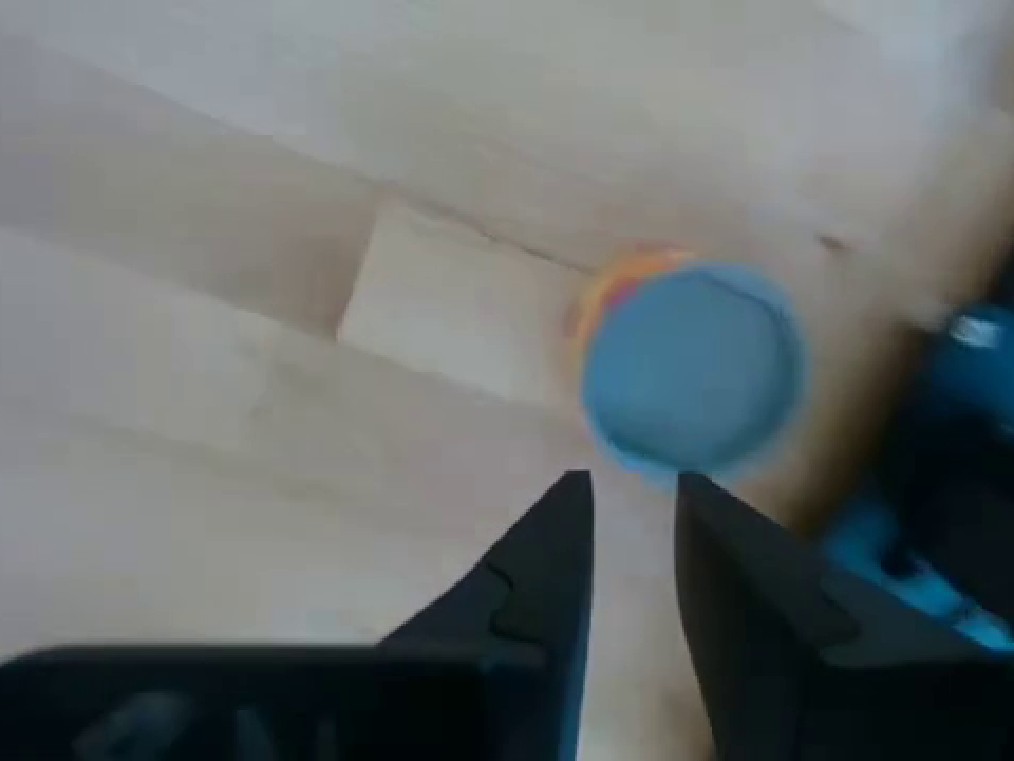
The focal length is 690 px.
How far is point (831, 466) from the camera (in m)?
0.247
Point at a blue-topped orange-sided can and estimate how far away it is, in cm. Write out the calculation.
Location: (691, 364)
Edge pixels: (579, 356), (802, 367)
Size in the image = √((802 − 579)² + (367 − 356)²) = 223 px
True size ≈ 6.4 cm
Distance from the camera = focal length × true size / size in the image = 690 × 6.4 / 223 = 19.8 cm
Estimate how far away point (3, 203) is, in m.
0.181
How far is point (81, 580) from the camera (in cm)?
22.1
